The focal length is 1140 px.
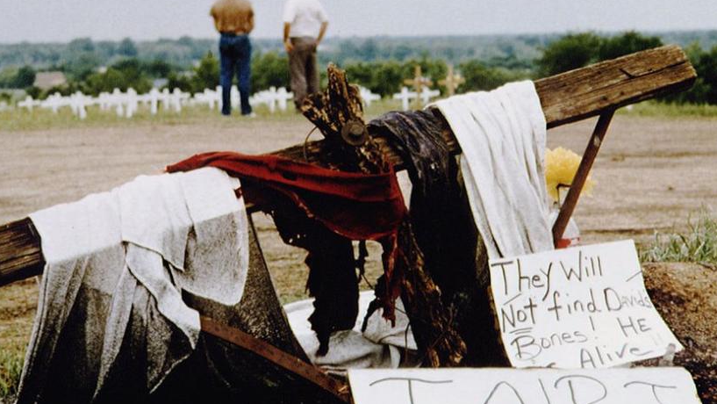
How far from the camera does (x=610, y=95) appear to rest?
4.27 m

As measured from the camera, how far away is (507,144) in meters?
4.11

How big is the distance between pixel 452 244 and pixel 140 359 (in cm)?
118

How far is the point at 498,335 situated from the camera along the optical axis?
402cm

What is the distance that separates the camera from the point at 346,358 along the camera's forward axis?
14.4 ft

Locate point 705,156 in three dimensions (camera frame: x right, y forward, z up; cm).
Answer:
(379, 1254, 49)

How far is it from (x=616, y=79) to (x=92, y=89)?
32.5 m

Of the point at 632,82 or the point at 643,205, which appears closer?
the point at 632,82

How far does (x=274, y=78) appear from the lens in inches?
1127

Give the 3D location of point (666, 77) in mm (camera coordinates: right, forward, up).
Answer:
(1165, 4332, 470)

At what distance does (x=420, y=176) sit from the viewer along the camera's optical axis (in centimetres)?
392

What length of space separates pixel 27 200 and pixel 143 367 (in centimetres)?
659

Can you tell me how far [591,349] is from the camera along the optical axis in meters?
3.98

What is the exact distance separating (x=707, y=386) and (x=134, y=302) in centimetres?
230

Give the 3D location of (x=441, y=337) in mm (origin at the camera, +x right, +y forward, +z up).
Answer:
(294, 4015, -478)

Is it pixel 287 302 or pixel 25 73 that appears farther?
pixel 25 73

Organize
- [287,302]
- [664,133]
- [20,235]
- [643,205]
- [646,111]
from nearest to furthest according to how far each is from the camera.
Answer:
[20,235] → [287,302] → [643,205] → [664,133] → [646,111]

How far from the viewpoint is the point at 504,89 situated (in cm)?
424

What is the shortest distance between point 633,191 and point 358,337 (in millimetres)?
6419

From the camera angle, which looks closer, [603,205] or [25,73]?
[603,205]

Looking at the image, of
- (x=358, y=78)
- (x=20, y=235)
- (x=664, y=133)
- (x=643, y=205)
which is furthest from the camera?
(x=358, y=78)

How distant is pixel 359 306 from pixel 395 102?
16767mm

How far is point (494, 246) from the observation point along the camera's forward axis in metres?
4.12
